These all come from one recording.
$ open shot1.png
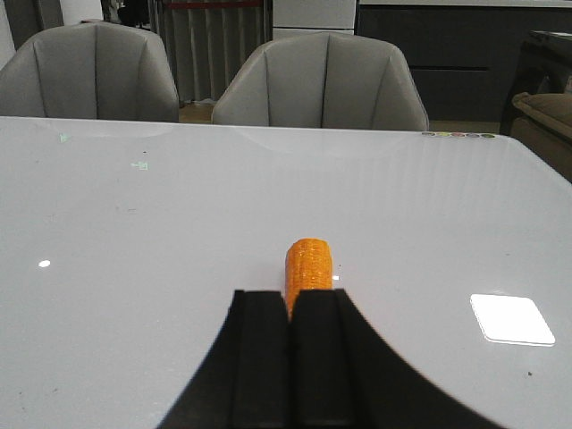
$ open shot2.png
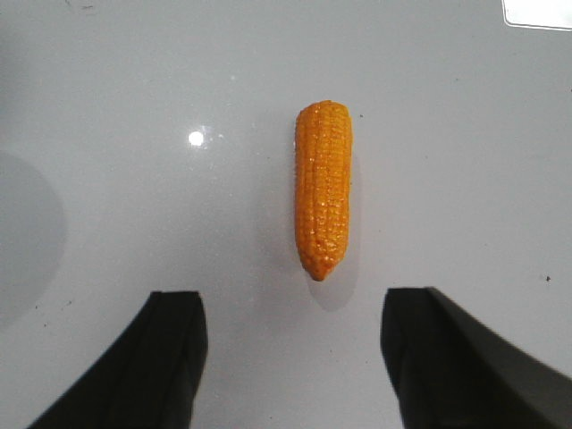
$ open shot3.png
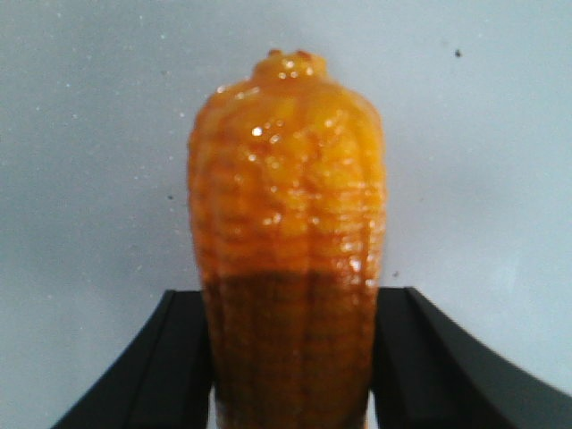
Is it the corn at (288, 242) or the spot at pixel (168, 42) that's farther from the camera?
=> spot at pixel (168, 42)
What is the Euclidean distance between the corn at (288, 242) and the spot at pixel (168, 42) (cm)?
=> 7.5
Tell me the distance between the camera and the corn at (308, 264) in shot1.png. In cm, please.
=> 37.7
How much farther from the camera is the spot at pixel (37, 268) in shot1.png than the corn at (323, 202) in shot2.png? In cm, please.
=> 14.0
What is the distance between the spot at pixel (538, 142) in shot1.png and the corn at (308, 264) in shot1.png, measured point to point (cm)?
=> 135.5
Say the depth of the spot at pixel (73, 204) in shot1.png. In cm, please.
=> 57.0
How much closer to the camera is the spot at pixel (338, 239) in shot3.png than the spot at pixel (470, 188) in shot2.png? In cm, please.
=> 26.3
